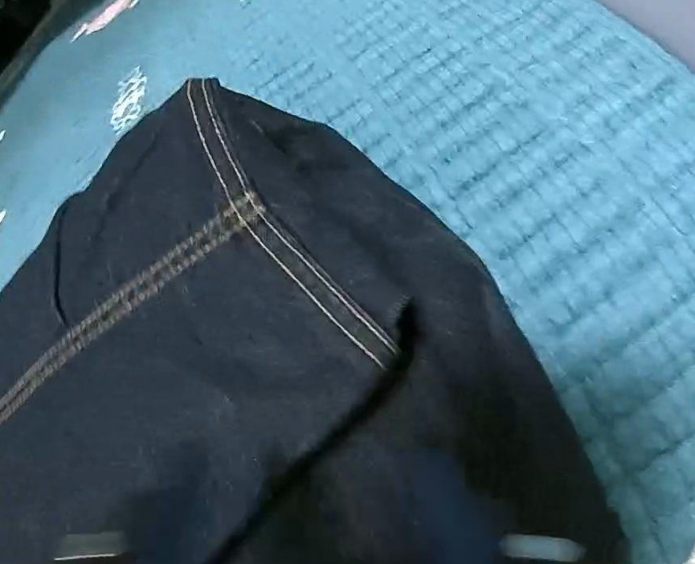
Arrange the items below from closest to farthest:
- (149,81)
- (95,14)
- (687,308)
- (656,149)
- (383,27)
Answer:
(687,308) < (656,149) < (383,27) < (149,81) < (95,14)

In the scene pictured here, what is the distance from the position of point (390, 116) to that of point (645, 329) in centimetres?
18.7

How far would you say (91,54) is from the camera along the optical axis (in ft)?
1.830

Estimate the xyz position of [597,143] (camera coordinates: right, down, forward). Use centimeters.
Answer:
(12.7, -7.2, 22.2)

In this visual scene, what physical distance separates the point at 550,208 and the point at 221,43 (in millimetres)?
338

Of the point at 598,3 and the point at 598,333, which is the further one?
the point at 598,3

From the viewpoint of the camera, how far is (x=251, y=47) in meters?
0.382

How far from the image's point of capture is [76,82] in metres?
0.539

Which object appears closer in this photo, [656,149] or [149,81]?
[656,149]

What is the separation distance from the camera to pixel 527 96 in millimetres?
252

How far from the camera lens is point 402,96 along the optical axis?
0.950 ft

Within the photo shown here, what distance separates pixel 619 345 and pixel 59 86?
0.702 m

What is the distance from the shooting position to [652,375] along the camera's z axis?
16.9 centimetres

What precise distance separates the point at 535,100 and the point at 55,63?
712 millimetres

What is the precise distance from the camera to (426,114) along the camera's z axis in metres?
0.277

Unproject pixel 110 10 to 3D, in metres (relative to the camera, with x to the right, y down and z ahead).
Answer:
(-0.343, -0.418, 0.601)

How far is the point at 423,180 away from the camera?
25.9cm

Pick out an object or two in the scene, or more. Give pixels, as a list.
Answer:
- jeans [231, 384]
